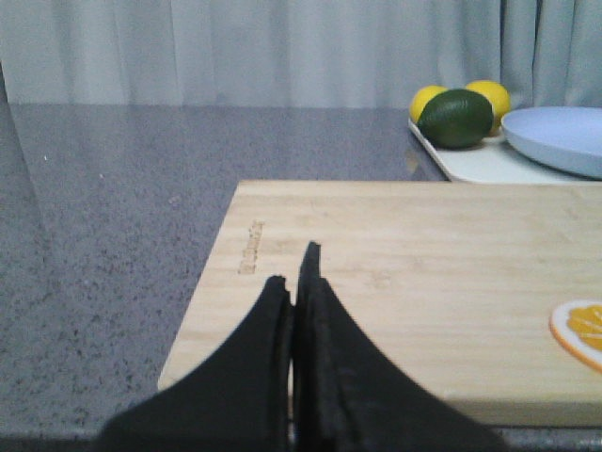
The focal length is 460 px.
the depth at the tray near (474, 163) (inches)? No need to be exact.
19 in
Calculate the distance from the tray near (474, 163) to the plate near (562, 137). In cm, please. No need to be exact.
17 cm
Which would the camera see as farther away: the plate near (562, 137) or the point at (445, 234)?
the plate near (562, 137)
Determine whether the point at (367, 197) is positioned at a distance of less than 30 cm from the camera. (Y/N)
N
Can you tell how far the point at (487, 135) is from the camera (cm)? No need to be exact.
54 cm
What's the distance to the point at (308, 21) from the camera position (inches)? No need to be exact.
28 in
